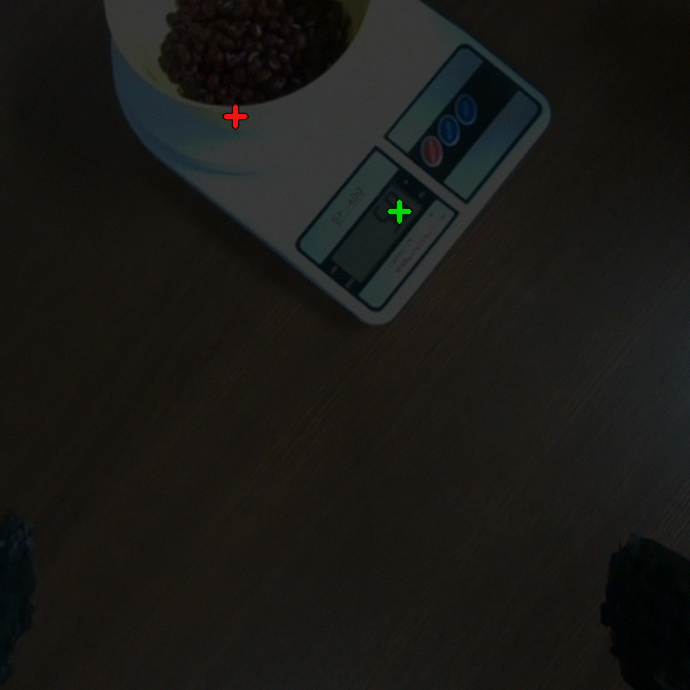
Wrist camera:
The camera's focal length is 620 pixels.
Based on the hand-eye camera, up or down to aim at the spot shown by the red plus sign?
up

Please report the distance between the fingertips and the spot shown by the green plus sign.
about 24.9 centimetres

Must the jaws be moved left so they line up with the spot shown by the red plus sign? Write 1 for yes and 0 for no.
1

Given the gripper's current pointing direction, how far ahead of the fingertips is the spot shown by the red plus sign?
about 21.3 centimetres

